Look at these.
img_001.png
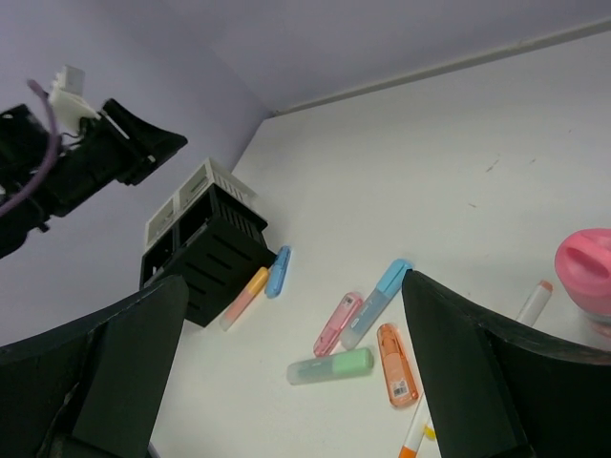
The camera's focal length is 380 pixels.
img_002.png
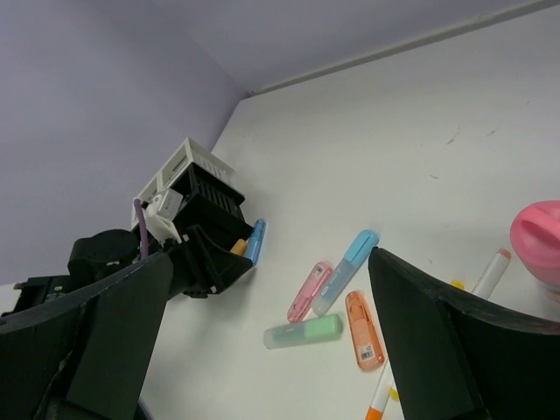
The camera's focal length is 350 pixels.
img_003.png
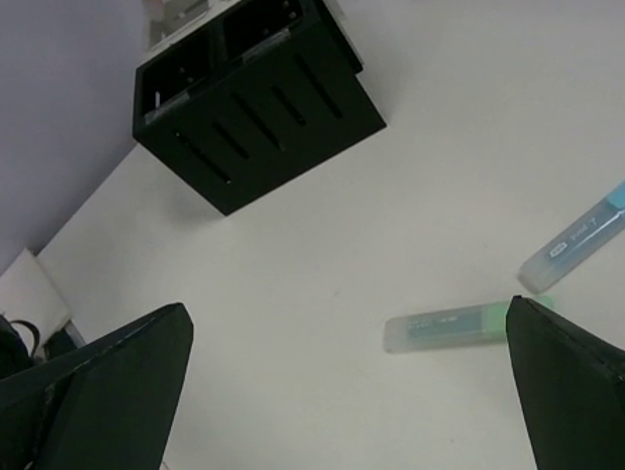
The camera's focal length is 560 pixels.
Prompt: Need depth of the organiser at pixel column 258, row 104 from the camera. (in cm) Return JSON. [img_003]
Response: {"result_cm": 47.1}

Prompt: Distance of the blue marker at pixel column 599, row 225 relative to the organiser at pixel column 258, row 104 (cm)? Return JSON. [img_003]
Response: {"result_cm": 28.3}

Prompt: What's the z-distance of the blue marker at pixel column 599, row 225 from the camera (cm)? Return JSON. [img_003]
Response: {"result_cm": 34.1}

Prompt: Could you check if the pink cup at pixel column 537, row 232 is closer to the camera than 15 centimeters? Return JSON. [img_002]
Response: {"result": false}

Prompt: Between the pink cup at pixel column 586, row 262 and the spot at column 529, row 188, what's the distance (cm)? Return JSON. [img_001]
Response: {"result_cm": 20.4}

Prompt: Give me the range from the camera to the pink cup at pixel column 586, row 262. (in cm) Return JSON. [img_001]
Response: {"result_cm": 20.2}

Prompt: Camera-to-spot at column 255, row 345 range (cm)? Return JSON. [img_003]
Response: {"result_cm": 45.9}

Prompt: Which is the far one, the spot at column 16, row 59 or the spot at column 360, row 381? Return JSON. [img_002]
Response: {"result": "spot at column 16, row 59"}

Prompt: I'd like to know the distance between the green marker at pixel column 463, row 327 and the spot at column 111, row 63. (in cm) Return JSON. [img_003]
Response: {"result_cm": 57.0}

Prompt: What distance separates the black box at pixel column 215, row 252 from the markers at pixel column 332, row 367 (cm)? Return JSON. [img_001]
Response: {"result_cm": 25.1}

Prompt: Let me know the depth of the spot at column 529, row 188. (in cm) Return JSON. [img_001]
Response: {"result_cm": 38.1}

